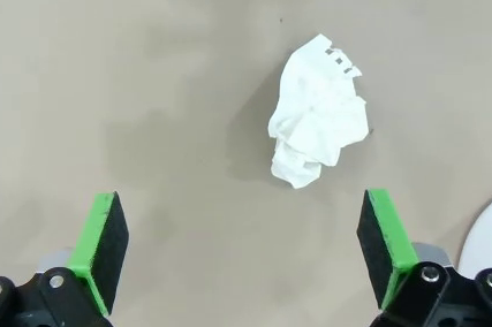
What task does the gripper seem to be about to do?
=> It seems to be about to pick up a crumpled white piece of paper or tissue.
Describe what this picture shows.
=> An open gripper with green and black fingers is over a plain beige-grey surface with a crumpled white paper or tissue on it, and part of a white rounded object shows at the right edge.
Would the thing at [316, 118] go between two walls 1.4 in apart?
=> No.
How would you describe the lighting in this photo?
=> The lighting is bright and fairly even, with soft shadows on the surface.
